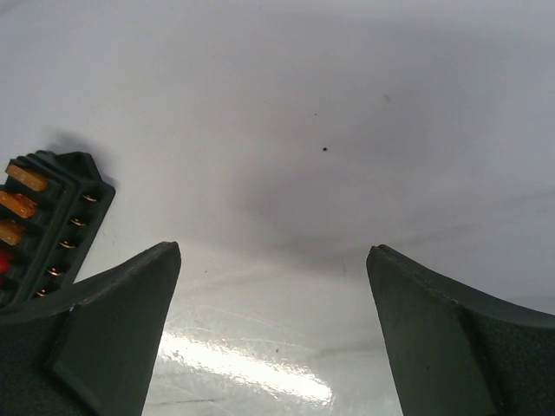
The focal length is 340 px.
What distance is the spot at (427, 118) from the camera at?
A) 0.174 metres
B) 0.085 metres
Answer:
A
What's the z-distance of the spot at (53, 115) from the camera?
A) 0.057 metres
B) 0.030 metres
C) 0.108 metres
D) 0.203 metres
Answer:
D
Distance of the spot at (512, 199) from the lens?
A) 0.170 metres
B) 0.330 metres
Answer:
A
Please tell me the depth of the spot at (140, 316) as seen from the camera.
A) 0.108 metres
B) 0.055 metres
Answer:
A
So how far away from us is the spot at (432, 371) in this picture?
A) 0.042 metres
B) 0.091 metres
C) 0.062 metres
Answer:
B
